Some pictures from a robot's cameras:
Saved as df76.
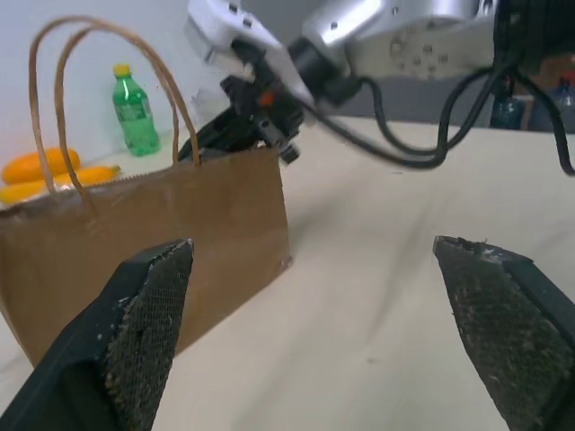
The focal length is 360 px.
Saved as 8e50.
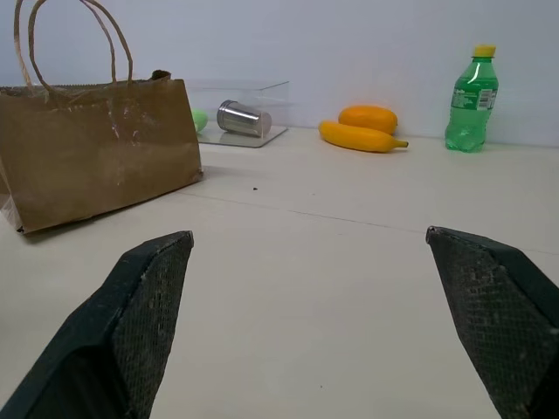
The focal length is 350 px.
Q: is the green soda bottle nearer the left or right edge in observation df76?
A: Left.
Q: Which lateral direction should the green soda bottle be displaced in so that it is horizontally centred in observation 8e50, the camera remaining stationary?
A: Left.
